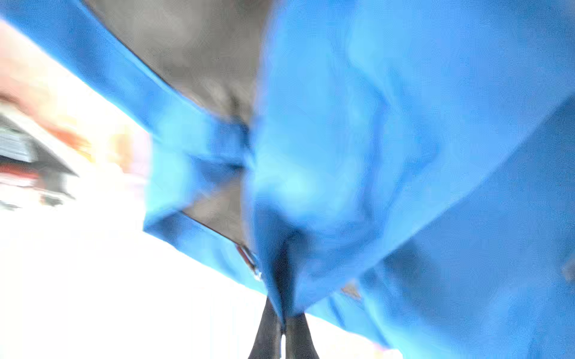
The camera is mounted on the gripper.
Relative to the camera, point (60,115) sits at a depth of 231 mm.
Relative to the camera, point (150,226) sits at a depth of 131 mm.
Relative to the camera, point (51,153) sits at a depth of 240 mm.
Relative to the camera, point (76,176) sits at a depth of 237 mm.
